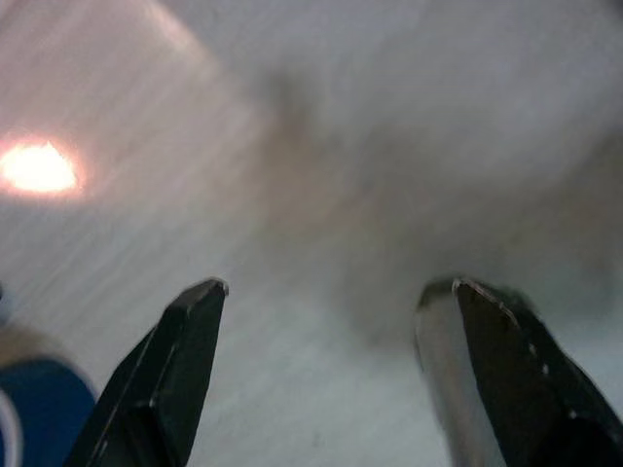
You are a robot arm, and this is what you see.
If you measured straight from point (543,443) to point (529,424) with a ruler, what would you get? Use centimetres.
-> 0.4 centimetres
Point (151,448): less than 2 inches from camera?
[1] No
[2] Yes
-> 1
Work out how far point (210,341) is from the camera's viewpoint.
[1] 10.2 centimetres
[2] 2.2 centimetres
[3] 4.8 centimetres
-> 1
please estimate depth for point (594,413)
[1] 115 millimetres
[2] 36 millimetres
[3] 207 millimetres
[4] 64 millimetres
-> 4
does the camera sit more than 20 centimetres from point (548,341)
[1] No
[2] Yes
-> 1
